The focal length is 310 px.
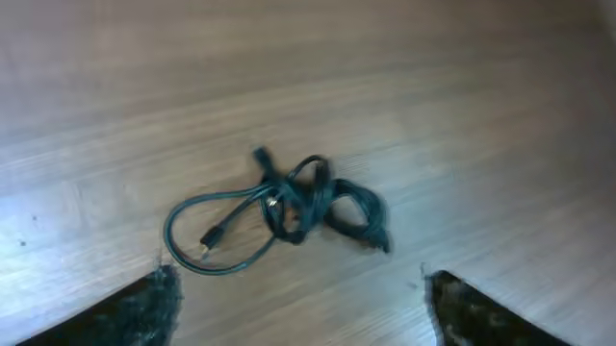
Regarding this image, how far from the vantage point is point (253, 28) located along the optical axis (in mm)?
368

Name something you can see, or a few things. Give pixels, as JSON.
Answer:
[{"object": "cables", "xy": [290, 208]}]

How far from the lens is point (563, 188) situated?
0.510m

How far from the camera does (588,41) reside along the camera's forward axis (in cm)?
59.8

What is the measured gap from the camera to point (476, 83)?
47.9 centimetres

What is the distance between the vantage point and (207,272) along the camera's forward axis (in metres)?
0.308

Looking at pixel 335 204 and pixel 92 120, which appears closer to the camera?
pixel 92 120

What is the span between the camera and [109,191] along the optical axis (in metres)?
0.292

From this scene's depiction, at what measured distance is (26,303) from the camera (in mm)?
259

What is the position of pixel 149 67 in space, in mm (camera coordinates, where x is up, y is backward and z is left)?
(110, -322, 165)

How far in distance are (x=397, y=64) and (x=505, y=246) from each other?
30.4 cm

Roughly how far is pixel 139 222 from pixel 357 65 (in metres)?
0.315

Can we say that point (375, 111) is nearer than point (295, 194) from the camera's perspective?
No

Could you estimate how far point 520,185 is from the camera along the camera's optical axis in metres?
0.476

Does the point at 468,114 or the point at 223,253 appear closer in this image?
the point at 223,253

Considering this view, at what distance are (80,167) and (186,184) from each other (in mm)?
94

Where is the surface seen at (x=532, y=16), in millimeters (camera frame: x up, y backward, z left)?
(282, -552, -401)

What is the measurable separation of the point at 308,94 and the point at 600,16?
0.675 metres
